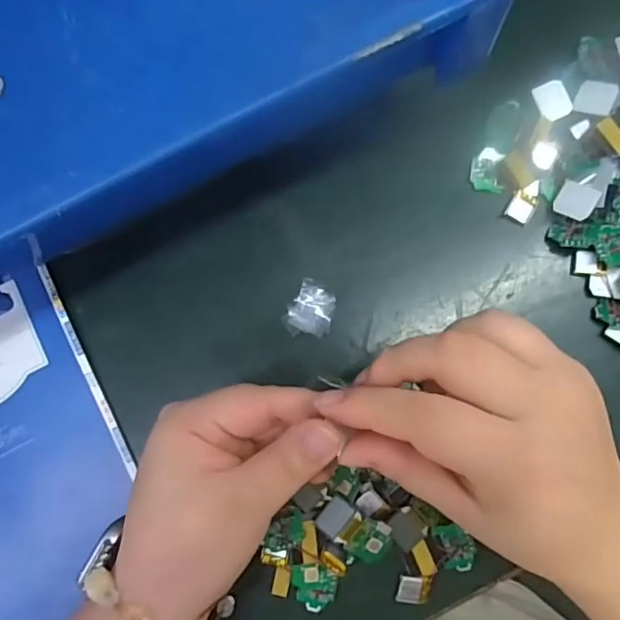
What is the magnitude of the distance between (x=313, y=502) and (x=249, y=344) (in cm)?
9.3

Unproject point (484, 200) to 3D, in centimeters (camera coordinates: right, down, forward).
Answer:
(10.2, -6.3, 32.3)

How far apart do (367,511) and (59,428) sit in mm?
181

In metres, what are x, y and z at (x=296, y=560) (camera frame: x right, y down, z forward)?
(-0.007, 0.134, 0.297)

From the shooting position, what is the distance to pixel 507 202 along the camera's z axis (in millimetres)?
322

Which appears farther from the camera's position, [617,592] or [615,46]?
[615,46]

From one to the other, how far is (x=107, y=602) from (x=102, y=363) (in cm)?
13.7

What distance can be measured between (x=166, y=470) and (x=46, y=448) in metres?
0.130

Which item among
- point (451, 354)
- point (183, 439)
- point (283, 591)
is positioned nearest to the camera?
point (451, 354)

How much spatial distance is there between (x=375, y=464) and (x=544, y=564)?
76 millimetres

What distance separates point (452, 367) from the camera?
0.202 meters

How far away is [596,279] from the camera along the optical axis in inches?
12.26

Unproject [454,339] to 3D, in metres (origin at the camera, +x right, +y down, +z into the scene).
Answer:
(0.053, 0.011, 0.205)

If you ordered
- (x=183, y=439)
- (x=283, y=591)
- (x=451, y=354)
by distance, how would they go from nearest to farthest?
(x=451, y=354) → (x=183, y=439) → (x=283, y=591)

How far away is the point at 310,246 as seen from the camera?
0.324 meters

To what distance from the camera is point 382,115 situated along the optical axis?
32.2 cm

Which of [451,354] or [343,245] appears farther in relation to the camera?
[343,245]

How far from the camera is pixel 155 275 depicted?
0.331 m

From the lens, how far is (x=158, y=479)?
23.0cm

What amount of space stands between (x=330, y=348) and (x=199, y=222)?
4.19 inches

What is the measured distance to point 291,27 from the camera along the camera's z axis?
267mm

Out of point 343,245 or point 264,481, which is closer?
point 264,481

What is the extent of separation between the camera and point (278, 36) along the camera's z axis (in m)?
0.266
